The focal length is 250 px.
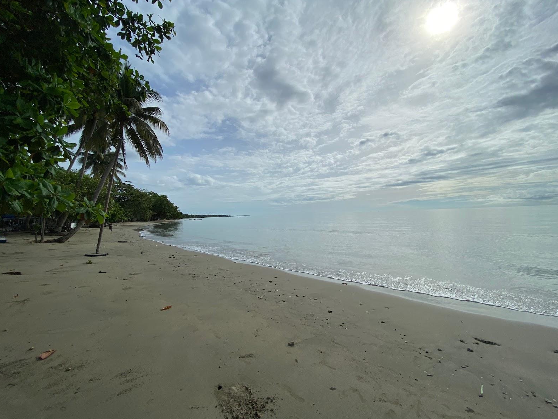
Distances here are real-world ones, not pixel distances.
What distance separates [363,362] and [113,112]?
5192 millimetres

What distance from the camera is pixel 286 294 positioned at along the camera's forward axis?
6.17 m

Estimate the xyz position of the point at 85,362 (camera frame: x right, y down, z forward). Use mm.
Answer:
(-2214, 1745, 2811)

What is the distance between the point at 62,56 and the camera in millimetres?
2733

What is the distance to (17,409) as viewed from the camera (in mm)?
2092

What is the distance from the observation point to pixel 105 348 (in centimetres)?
312

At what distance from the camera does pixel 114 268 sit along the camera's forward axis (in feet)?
27.2

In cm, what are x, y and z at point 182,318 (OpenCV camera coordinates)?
(-166, 187, 423)

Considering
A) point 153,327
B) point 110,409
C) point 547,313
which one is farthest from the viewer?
point 547,313

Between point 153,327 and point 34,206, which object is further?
point 153,327

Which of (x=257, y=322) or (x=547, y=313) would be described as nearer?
(x=257, y=322)

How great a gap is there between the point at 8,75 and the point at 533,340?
26.6 ft

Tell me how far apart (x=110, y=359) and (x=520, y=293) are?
9332 millimetres

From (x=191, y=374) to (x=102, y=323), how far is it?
7.07ft

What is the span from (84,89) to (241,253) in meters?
11.3

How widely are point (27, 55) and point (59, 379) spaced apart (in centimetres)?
346

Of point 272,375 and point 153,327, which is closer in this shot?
point 272,375

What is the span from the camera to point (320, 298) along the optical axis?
5.85 m

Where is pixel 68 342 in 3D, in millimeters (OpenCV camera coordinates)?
(-2751, 1745, 3223)

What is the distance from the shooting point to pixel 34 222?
73.0ft

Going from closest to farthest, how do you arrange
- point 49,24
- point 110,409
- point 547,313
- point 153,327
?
point 110,409 < point 49,24 < point 153,327 < point 547,313

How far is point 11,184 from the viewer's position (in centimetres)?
159

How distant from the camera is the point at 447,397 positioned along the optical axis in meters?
2.55
